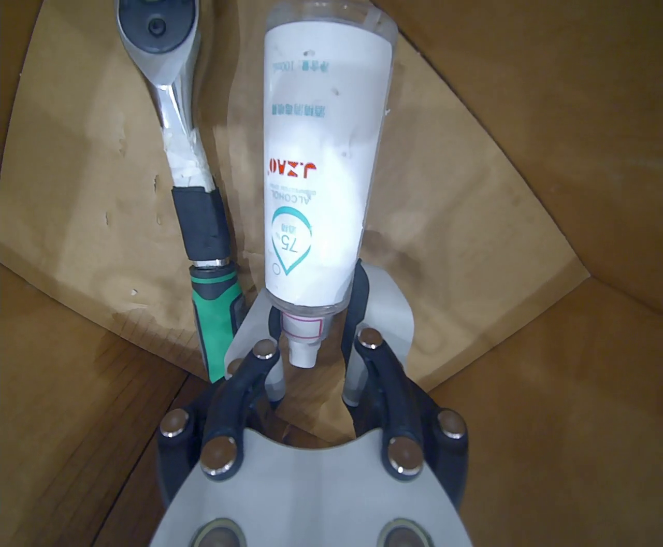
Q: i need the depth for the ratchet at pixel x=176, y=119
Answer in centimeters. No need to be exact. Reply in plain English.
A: The depth of the ratchet at pixel x=176, y=119 is 8 cm.
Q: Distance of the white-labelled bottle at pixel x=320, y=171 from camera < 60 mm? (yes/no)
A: no
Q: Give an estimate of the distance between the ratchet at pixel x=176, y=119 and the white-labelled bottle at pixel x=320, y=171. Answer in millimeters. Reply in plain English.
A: The distance of the ratchet at pixel x=176, y=119 from the white-labelled bottle at pixel x=320, y=171 is about 55 mm.
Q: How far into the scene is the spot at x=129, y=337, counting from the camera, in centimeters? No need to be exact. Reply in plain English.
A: The spot at x=129, y=337 is at a depth of 16 cm.
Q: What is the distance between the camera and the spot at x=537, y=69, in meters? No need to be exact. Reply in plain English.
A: The z-distance from the camera to the spot at x=537, y=69 is 0.06 m.
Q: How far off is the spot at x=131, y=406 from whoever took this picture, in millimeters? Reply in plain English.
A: The depth of the spot at x=131, y=406 is 142 mm.
